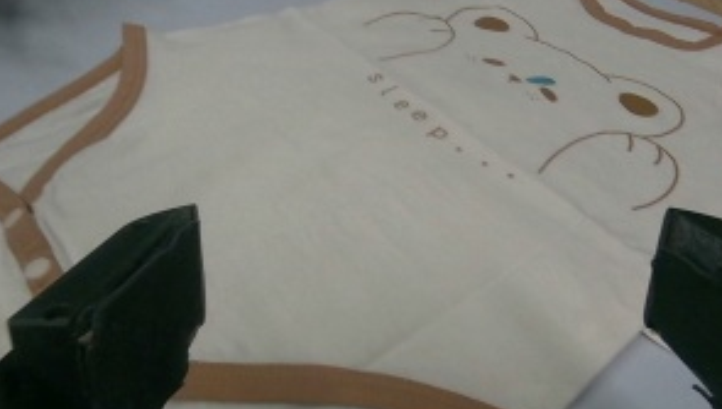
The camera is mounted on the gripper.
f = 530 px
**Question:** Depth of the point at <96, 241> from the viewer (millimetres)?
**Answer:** 201 millimetres

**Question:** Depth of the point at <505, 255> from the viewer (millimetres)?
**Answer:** 204 millimetres

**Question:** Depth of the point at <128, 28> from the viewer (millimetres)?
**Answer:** 304 millimetres

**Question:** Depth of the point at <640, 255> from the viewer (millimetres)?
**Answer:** 205 millimetres

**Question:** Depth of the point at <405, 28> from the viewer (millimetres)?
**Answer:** 339 millimetres

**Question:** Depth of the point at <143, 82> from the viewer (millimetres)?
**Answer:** 282 millimetres

